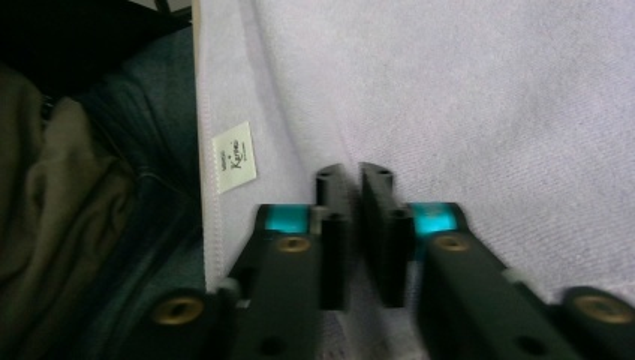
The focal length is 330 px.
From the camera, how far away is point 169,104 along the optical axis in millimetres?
314

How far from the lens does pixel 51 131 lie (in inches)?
9.45

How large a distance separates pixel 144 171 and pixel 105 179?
0.111 ft

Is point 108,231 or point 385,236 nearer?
point 385,236

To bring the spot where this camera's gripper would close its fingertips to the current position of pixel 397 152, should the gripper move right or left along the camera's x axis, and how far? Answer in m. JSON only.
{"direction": "right", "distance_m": 0.024}

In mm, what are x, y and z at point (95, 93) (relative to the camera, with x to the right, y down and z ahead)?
(-218, -84, 318)

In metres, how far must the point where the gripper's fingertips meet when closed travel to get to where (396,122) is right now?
0.049

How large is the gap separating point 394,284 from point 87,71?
1.198 ft

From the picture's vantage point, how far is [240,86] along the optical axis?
0.579 feet

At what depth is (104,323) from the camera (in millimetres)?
227

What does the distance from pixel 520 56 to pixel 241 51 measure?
13.9 cm

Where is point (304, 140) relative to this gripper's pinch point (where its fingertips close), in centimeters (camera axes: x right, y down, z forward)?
(-1.4, -2.5, 3.7)

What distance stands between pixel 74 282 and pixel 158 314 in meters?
0.229

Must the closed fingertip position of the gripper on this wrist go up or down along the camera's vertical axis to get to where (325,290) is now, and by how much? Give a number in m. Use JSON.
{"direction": "down", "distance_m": 0.021}

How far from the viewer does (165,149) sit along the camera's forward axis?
303 mm

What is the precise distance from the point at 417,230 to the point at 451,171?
0.147 feet

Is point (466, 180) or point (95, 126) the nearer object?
point (466, 180)

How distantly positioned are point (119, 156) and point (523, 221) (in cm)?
29.6

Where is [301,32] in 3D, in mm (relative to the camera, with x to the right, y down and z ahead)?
(-8, -79, 174)

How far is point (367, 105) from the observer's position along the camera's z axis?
0.497 feet

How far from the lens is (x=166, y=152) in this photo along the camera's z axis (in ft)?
0.997

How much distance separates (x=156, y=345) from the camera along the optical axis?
4.9 centimetres

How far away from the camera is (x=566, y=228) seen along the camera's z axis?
0.093 metres

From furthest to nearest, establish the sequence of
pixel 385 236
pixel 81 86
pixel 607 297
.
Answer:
pixel 81 86, pixel 385 236, pixel 607 297

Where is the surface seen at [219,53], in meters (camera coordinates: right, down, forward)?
(-0.056, -0.073, 0.188)

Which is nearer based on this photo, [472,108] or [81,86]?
[472,108]

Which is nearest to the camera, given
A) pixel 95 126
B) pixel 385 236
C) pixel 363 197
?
pixel 385 236
